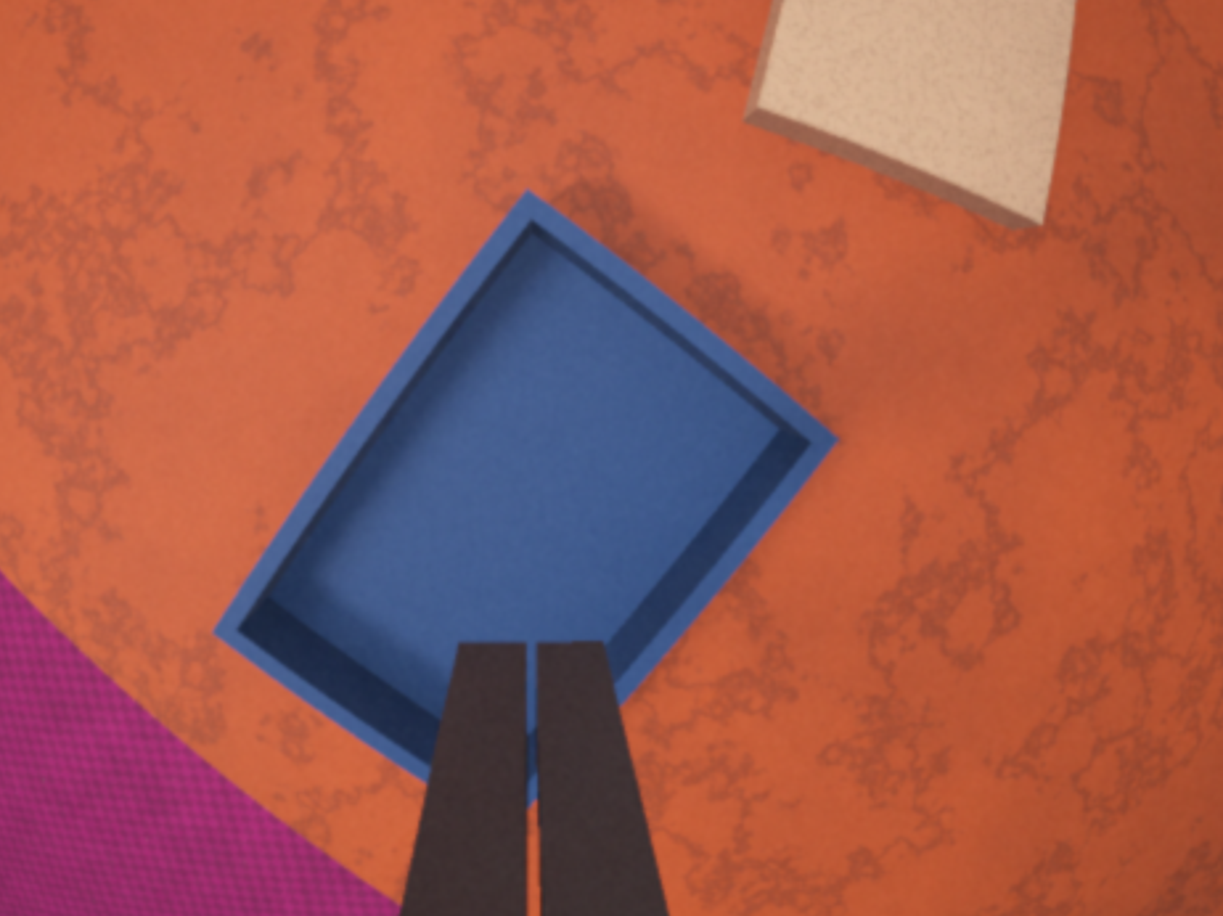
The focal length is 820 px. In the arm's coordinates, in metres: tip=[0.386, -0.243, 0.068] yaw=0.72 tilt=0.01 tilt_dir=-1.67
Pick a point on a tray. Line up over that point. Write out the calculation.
Tray: pixel (522, 491)
Where the gripper would land: (534, 510)
Gap right in the image ≈ -0.003 m
Gap up in the image ≈ 0.007 m
Image right, in the arm's axes = (cos(yaw), sin(yaw)) = (cos(0.72), sin(0.72)) = (0.752, 0.659)
Image up, in the arm's axes = (-sin(yaw), cos(yaw)) = (-0.659, 0.752)
Move = gap right × image right + gap up × image up = -0.003 × (0.752, 0.659) + 0.007 × (-0.659, 0.752) = (-0.007, 0.003) m
Target = tip + move = (0.386, -0.243) + (-0.007, 0.003) = (0.379, -0.240) m
Distance to move = √((-0.007)² + 0.003²) = 0.008 m
Lined up before moving (within 0.02 m)? 0.008 < 0.02, so yes
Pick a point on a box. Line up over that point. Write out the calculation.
Box: pixel (925, 3)
Where the gripper would land: (534, 510)
Gap right in the image ≈ 0.130 m
Gap up in the image ≈ 0.174 m
Image right, in the arm's axes = (cos(yaw), sin(yaw)) = (cos(0.72), sin(0.72)) = (0.752, 0.659)
Image up, in the arm's axes = (-sin(yaw), cos(yaw)) = (-0.659, 0.752)
Move = gap right × image right + gap up × image up = 0.130 × (0.752, 0.659) + 0.174 × (-0.659, 0.752) = (-0.017, 0.217) m
Target = tip + move = (0.386, -0.243) + (-0.017, 0.217) = (0.369, -0.026) m
Distance to move = √((-0.017)² + 0.217²) = 0.218 m
Lined up before moving (within 0.02 m)? 0.218 ≥ 0.02, so no
